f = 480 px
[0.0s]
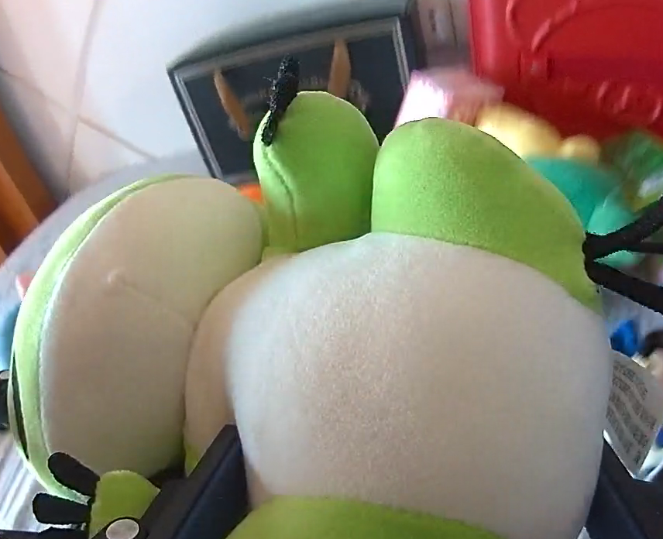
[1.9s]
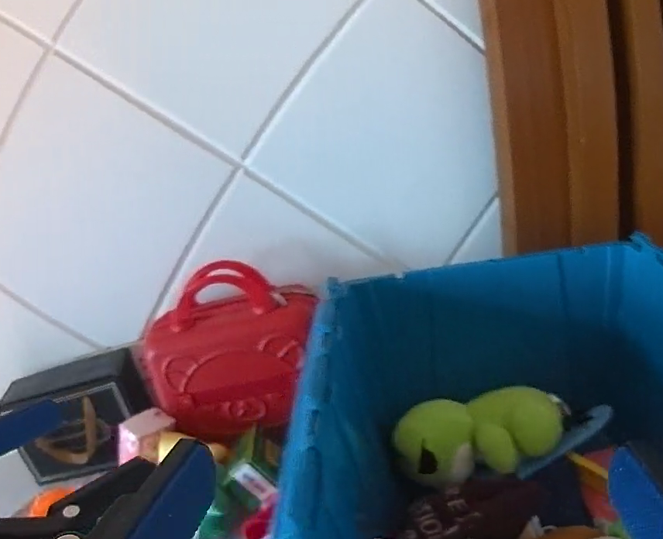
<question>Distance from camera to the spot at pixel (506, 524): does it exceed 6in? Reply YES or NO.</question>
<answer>YES</answer>
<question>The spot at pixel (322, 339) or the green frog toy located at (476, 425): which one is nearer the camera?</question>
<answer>spot at pixel (322, 339)</answer>
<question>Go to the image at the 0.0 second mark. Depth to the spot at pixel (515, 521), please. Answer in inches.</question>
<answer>3.0</answer>
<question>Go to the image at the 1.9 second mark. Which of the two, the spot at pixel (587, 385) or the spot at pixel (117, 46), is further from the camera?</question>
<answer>spot at pixel (117, 46)</answer>
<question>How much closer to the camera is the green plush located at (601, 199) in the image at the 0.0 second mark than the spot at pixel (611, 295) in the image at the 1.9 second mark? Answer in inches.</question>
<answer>10.2</answer>
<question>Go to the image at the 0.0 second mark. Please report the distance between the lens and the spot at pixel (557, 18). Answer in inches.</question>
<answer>13.0</answer>
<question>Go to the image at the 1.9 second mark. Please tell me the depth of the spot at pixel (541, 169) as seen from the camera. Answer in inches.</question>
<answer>28.8</answer>
